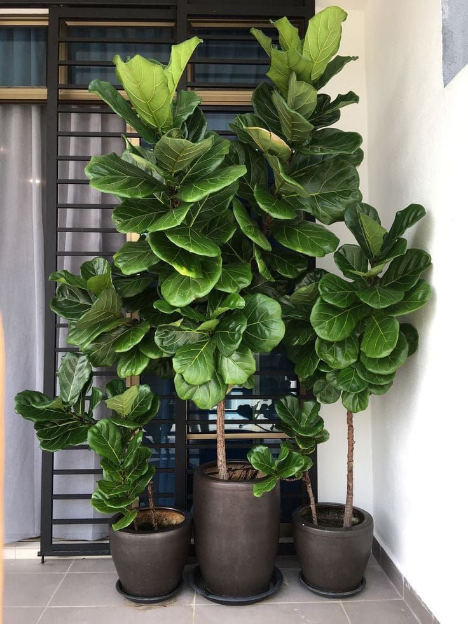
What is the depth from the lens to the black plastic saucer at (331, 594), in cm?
250.6
